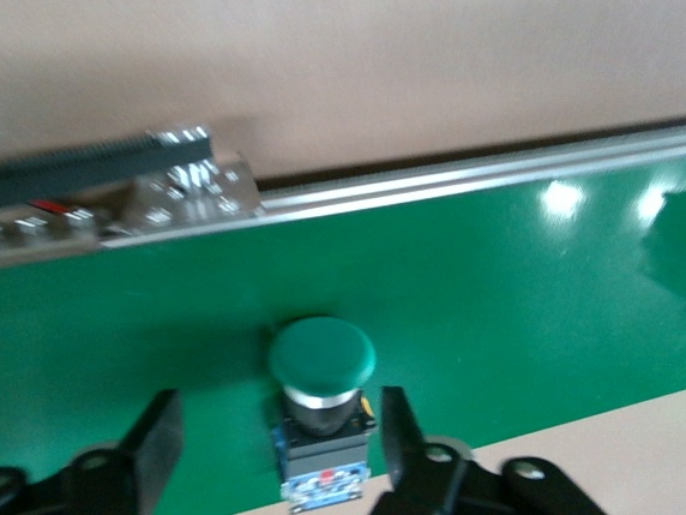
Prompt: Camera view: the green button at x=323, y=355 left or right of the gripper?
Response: Right.

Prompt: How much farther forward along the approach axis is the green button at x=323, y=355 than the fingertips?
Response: Approximately 15 millimeters.

